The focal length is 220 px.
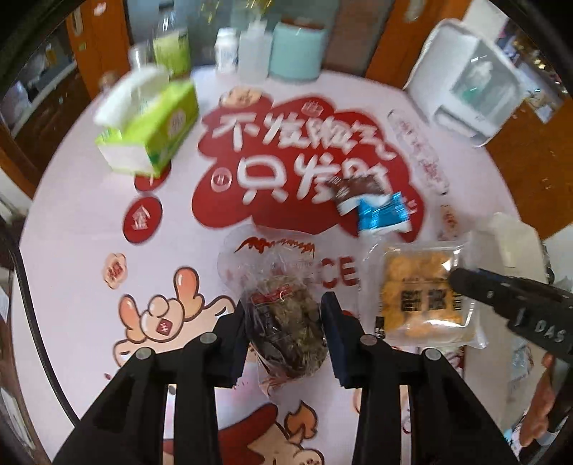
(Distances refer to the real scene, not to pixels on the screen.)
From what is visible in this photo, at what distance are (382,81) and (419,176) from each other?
0.362m

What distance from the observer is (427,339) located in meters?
0.134

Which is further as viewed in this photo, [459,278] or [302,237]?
[302,237]

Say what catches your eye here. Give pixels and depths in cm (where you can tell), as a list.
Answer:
- white appliance [466,82]
- teal canister [295,50]
- green tissue pack [150,125]: 19.1 cm
- printed tablecloth [90,215]

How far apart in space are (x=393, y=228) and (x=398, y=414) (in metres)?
0.235

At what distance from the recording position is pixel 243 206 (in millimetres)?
240

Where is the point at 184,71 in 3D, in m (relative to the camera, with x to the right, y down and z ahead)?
(-0.210, -0.357, 0.320)

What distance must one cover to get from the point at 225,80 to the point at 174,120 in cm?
20.8

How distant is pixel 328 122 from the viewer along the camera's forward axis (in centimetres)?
32.1

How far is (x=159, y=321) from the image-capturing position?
182mm

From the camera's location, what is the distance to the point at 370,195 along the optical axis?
24.9 cm

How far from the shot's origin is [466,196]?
31.8 centimetres

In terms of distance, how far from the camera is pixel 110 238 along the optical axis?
20.3 centimetres

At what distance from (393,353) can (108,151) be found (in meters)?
0.334

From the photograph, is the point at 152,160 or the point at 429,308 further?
the point at 152,160

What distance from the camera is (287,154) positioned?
27.8cm

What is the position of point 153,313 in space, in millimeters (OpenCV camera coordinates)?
(-132, 71, 184)

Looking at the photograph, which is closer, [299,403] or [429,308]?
[429,308]
